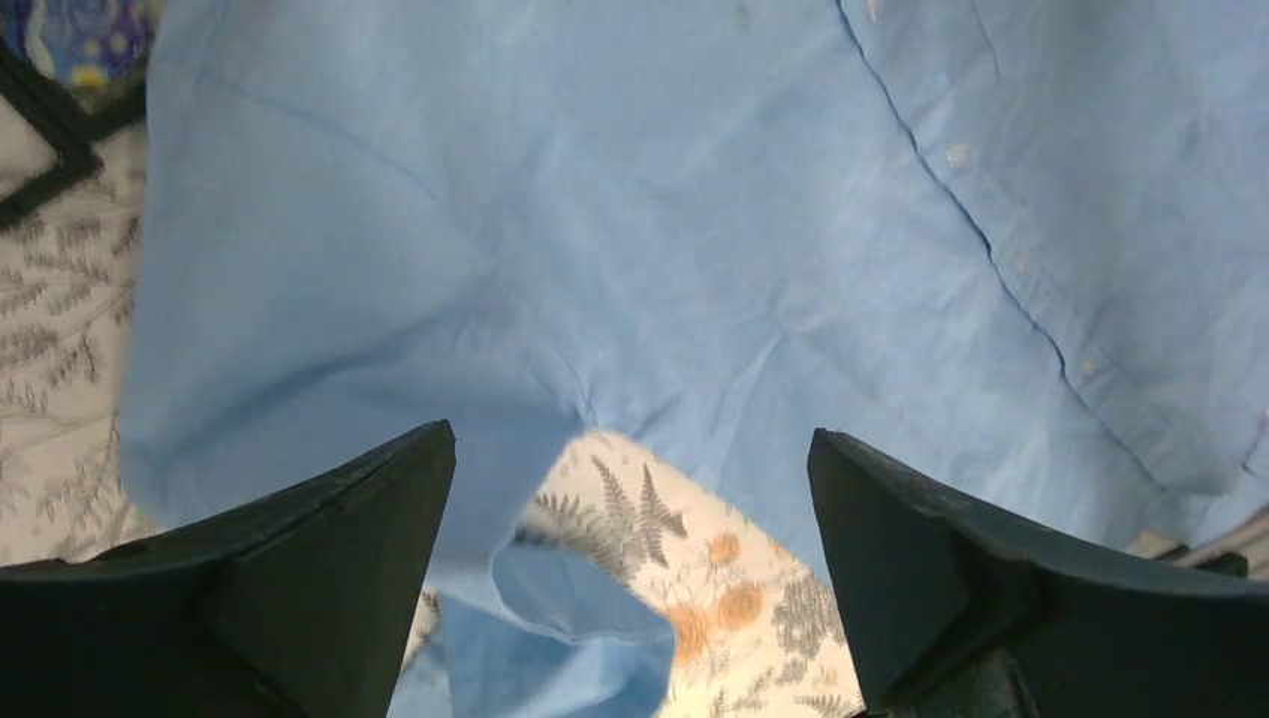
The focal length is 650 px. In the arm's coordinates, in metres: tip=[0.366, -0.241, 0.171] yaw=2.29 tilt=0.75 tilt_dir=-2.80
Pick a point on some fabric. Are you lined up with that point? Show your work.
Fabric: at (707, 228)
Where the gripper would land, going straight down: (522, 346)
Offset right in the picture ≈ 0.089 m
Offset up in the picture ≈ 0.053 m
Picture right, in the arm's axes = (cos(yaw), sin(yaw)) = (cos(2.29), sin(2.29)) = (-0.659, 0.752)
Picture up, in the arm's axes = (-sin(yaw), cos(yaw)) = (-0.752, -0.659)
Move = offset right * picture right + offset up * picture up = 0.089 * (-0.659, 0.752) + 0.053 * (-0.752, -0.659) = (-0.099, 0.032) m
Goal = tip + move = (0.366, -0.241) + (-0.099, 0.032) = (0.267, -0.209) m
Length of the move = sqrt((-0.099)^2 + 0.032^2) = 0.104 m
Lined up (within 0.02 m)? 0.104 >= 0.02, so no
